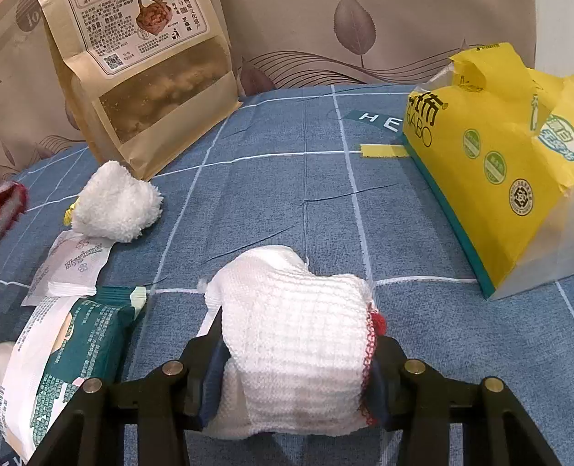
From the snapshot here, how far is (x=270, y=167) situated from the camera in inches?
8.46

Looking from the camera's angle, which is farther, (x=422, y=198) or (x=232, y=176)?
(x=232, y=176)

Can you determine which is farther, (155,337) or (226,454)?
(155,337)

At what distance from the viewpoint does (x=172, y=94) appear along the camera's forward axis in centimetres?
23.2

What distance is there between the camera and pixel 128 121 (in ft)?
0.66

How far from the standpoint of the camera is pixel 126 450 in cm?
8.6

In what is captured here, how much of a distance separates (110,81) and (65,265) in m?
0.15

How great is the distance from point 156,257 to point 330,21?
32.3 cm

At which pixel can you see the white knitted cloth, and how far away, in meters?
(292, 333), 0.090 meters

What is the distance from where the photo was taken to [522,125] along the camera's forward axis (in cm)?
8.3

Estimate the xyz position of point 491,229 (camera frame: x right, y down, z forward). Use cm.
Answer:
(9.9, -0.3, 11.1)

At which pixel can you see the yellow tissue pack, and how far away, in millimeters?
(516, 187), 89 millimeters

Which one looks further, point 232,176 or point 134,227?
point 232,176

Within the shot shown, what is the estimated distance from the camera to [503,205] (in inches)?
3.94

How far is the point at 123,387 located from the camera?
66 mm

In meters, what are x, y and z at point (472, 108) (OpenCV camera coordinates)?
(0.099, -0.068, 0.117)

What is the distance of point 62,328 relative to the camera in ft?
0.36

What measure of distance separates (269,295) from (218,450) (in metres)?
0.07

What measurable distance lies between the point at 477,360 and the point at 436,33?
14.18 inches
